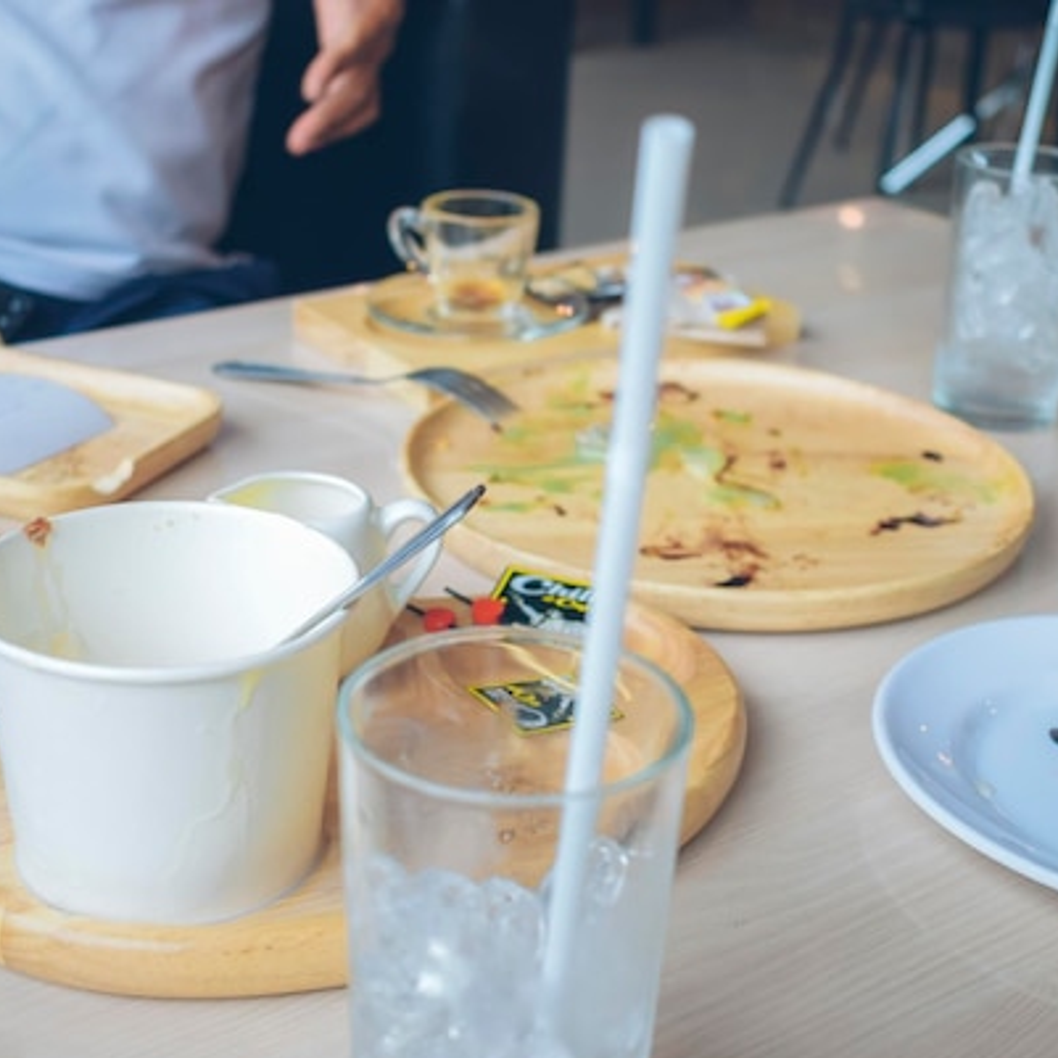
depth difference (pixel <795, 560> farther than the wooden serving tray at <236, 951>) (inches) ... 10.1
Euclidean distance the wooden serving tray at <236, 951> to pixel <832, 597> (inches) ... 11.6
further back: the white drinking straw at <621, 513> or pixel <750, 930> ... pixel <750, 930>
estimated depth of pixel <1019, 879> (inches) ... 29.8
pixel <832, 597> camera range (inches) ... 35.1
